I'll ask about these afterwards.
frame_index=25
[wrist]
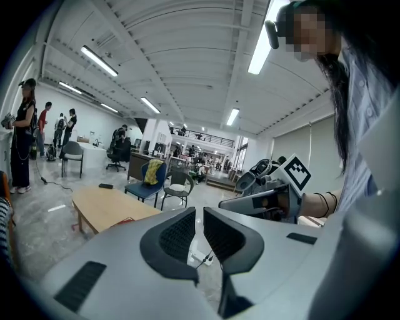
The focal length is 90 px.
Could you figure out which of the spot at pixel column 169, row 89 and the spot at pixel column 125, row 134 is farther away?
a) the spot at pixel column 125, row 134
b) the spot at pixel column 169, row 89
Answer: a) the spot at pixel column 125, row 134
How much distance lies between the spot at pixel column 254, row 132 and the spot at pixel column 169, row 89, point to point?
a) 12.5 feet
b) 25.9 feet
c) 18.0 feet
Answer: a) 12.5 feet
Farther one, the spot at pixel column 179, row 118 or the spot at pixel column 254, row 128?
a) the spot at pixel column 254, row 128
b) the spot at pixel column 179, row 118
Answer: b) the spot at pixel column 179, row 118
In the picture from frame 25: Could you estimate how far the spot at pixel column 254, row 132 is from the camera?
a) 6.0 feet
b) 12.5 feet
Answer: b) 12.5 feet
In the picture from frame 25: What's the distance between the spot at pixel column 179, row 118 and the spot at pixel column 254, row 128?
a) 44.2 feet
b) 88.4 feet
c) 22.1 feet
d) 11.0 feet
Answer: d) 11.0 feet
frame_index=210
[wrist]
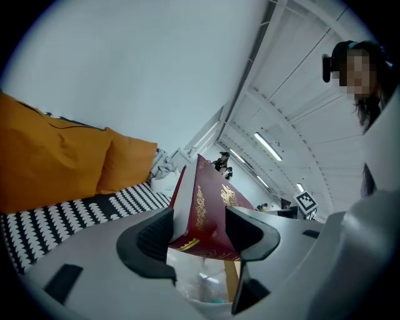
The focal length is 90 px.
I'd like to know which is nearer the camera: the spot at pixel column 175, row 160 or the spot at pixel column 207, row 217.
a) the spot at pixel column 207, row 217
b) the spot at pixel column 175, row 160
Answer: a) the spot at pixel column 207, row 217
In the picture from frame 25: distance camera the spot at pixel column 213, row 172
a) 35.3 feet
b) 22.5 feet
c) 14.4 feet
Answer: c) 14.4 feet
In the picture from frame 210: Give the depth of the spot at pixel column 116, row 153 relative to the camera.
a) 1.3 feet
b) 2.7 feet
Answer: a) 1.3 feet
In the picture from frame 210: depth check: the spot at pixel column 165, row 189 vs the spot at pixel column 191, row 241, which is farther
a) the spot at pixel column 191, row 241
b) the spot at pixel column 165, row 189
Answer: b) the spot at pixel column 165, row 189
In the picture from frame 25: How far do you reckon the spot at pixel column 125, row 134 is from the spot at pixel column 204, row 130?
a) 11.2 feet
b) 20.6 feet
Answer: a) 11.2 feet
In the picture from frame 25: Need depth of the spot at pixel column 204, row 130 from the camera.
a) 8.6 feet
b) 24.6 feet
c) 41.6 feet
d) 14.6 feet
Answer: d) 14.6 feet
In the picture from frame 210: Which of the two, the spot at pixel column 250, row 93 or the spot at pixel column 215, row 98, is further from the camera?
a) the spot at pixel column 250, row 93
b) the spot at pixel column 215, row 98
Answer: a) the spot at pixel column 250, row 93
